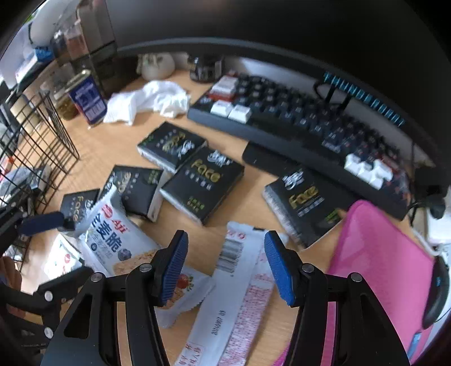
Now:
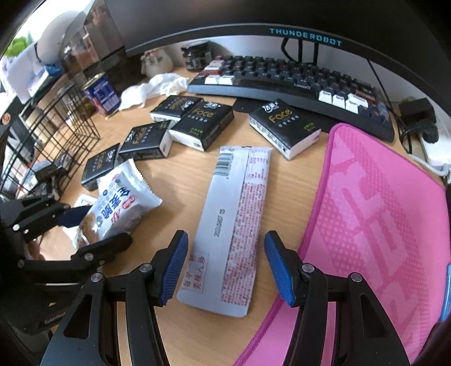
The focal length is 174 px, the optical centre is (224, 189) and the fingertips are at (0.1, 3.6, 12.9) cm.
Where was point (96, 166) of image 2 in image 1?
[72, 215]
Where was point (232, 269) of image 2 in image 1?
[226, 359]
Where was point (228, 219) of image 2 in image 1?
[227, 320]
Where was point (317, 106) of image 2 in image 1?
[340, 175]
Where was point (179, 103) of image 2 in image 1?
[175, 141]
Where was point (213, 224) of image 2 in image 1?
[211, 324]
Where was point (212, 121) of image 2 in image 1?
[217, 189]
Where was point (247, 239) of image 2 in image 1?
[243, 339]
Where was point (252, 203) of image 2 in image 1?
[254, 309]
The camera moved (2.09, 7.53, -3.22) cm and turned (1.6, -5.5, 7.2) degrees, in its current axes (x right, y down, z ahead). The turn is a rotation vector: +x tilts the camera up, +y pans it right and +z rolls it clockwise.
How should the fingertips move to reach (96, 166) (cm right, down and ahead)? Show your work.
In image 1: (72, 215)
Lens distortion: too large to triangulate
Depth ≈ 17.2 cm
Right of the camera ≈ -15.9 cm
Down from the camera ≈ -2.9 cm
Offset = (right, down, depth) - fingertips = (-15.9, -2.9, 17.2) - (0.1, 3.6, 12.9) = (-16.0, -6.5, 4.3) cm
Is that point where the fingertips would close? no
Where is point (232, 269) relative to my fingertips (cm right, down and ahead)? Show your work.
In image 1: (226, 359)
Lens distortion: too large to triangulate
Depth ≈ 11.0 cm
Right of the camera ≈ 0.5 cm
Down from the camera ≈ 5.4 cm
Offset = (right, down, depth) - fingertips = (0.5, 5.4, 11.0) - (0.1, 3.6, 12.9) = (0.4, 1.8, -1.9) cm
Is that point where the fingertips would close? maybe
